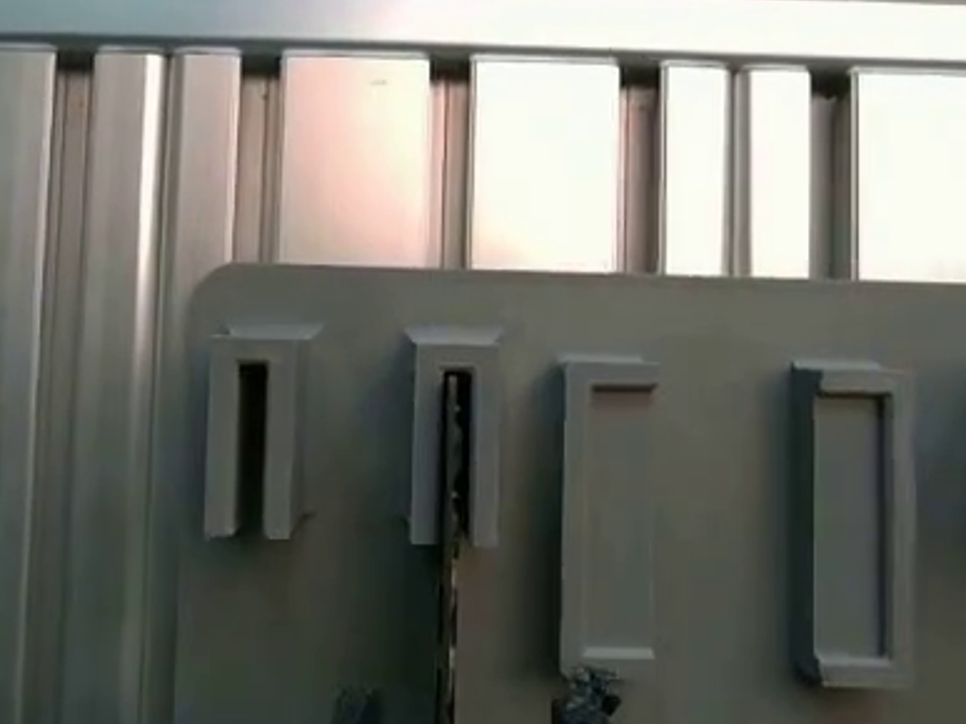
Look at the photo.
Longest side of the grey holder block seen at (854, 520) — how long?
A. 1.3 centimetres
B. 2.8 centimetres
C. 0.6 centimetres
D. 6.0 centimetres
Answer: D
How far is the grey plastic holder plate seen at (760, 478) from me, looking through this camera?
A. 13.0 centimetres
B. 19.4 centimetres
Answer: B
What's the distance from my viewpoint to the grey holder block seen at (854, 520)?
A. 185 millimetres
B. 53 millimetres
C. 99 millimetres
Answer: A
